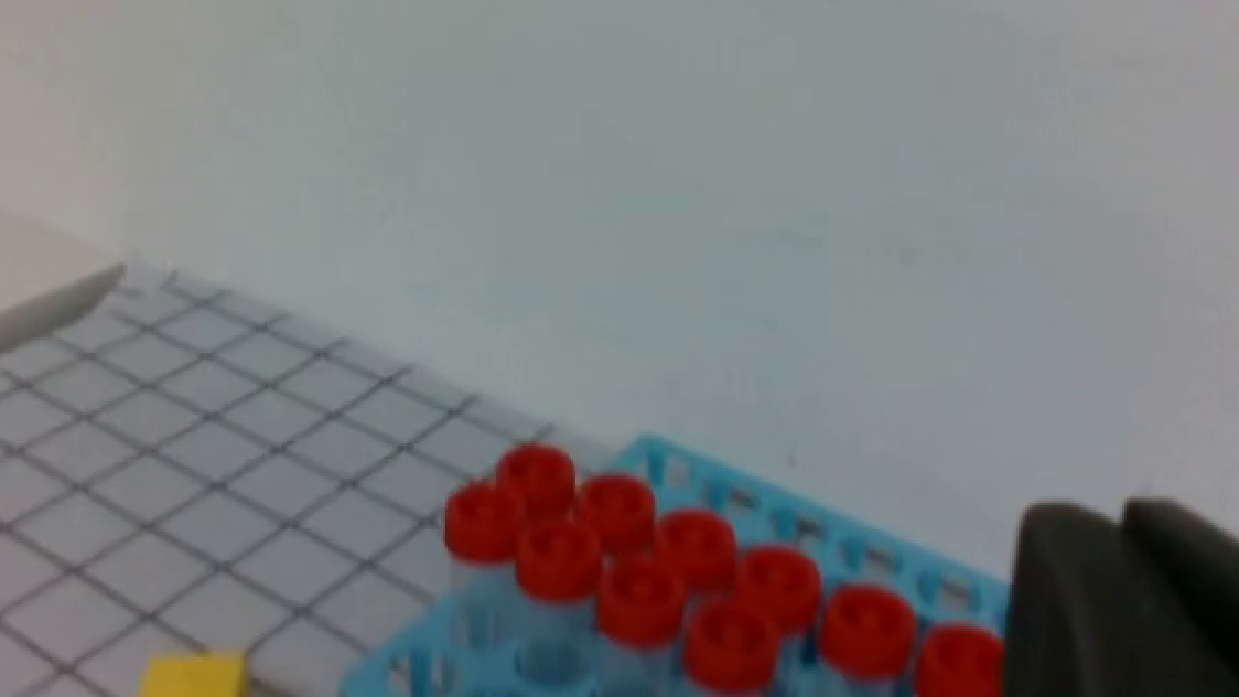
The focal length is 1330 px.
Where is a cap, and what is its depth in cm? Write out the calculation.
Location: (869, 625)
Edge pixels: (822, 621), (912, 644)
Apparent size = √((912 - 822)² + (644 - 621)²) = 93 px
True size ≈ 3.0 cm
Depth = focal length × true size / apparent size = 1330 × 3.0 / 93 = 42.9 cm
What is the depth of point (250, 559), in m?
0.577
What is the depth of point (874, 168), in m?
0.519
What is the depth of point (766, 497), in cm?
55.1
